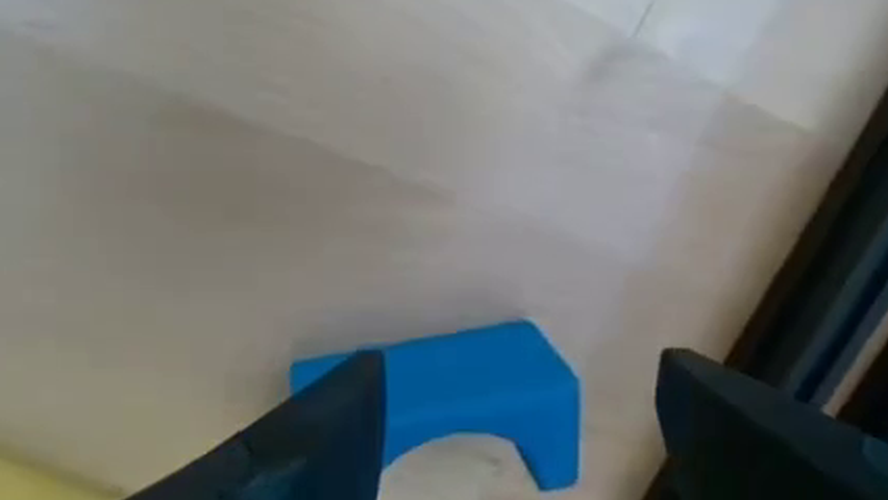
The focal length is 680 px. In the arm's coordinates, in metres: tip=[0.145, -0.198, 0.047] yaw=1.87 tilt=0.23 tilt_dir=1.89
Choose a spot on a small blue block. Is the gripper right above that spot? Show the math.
Small blue block: pixel (482, 380)
Spot straight below the gripper: (443, 269)
Error right in the picture ~ 0.005 m
Error up in the picture ~ -0.020 m
Picture right, in the arm's axes = (cos(yaw), sin(yaw)) = (cos(1.87), sin(1.87)) = (-0.295, 0.956)
Picture up, in the arm's axes = (-sin(yaw), cos(yaw)) = (-0.956, -0.295)
Move = error right * picture right + error up * picture up = 0.005 * (-0.295, 0.956) + (-0.020) * (-0.956, -0.295) = (0.018, 0.011) m
New position = tip + move = (0.145, -0.198) + (0.018, 0.011) = (0.163, -0.187) m
Distance to move = sqrt(0.018**2 + 0.011**2) = 0.021 m
Lined up (within 0.02 m)? 0.021 >= 0.02, so no
